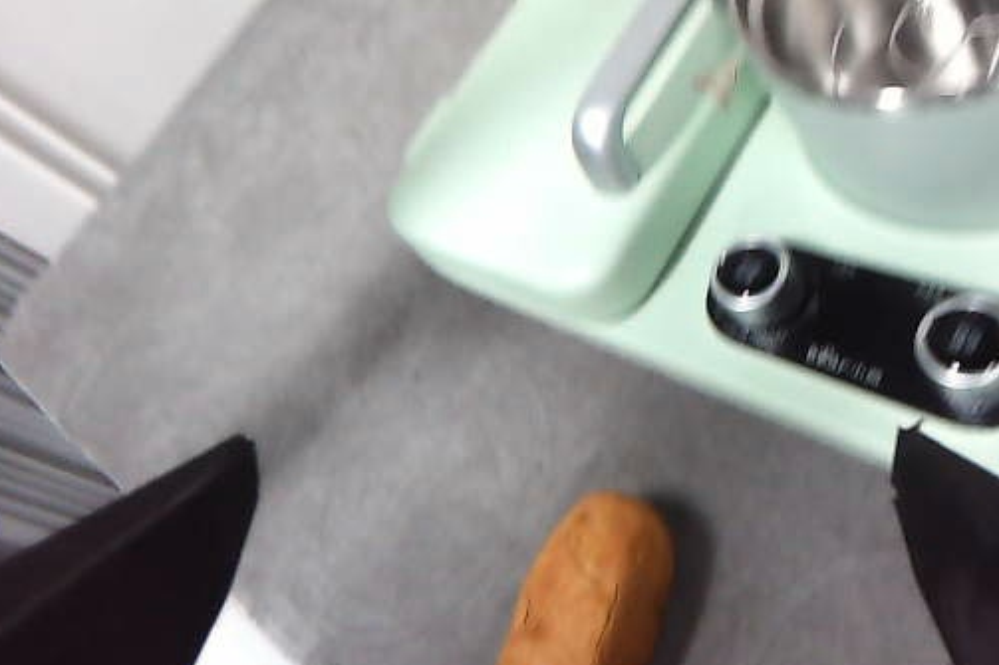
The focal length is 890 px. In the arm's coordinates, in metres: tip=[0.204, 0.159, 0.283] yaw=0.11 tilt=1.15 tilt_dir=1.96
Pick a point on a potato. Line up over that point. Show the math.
Potato: at (588, 606)
Spot straight below the gripper: below the picture
Offset right in the picture ≈ -0.120 m
Offset up in the picture ≈ 0.059 m
Picture right, in the arm's axes = (cos(yaw), sin(yaw)) = (cos(0.11), sin(0.11)) = (0.994, 0.110)
Picture up, in the arm's axes = (-sin(yaw), cos(yaw)) = (-0.110, 0.994)
Move = offset right * picture right + offset up * picture up = -0.120 * (0.994, 0.110) + 0.059 * (-0.110, 0.994) = (-0.126, 0.045) m
Target = tip + move = (0.204, 0.159) + (-0.126, 0.045) = (0.078, 0.204) m
Distance to move = sqrt((-0.126)^2 + 0.045^2) = 0.134 m
Already lined up (within 0.02 m)? 0.134 >= 0.02, so no
